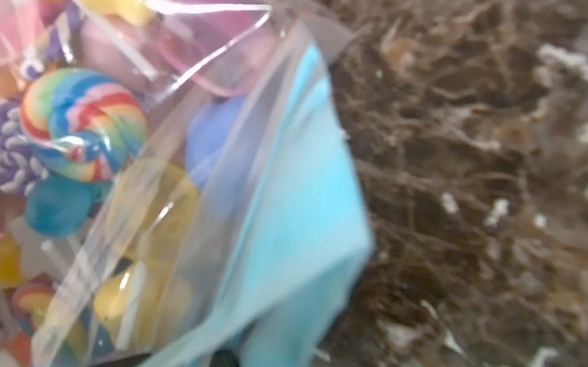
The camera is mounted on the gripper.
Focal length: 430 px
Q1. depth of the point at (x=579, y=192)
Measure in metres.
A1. Roughly 0.075 m.

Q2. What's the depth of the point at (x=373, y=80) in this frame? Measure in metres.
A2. Roughly 0.082 m.

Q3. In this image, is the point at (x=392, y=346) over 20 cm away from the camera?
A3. No.

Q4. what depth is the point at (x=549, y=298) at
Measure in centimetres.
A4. Roughly 8.2 cm.

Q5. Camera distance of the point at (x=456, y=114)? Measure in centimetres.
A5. Roughly 7.9 cm.

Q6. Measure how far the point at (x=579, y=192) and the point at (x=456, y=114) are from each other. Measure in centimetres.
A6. Roughly 2.1 cm.

